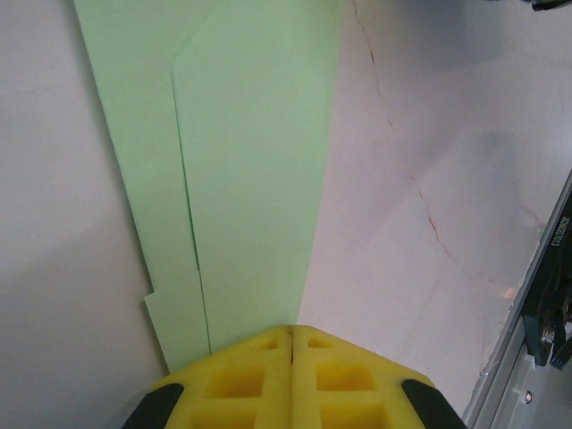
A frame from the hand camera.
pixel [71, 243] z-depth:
0.061 m
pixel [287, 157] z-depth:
0.090 m
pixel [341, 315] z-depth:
0.113 m
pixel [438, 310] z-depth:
0.162 m
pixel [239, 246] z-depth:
0.082 m
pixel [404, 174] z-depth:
0.132 m
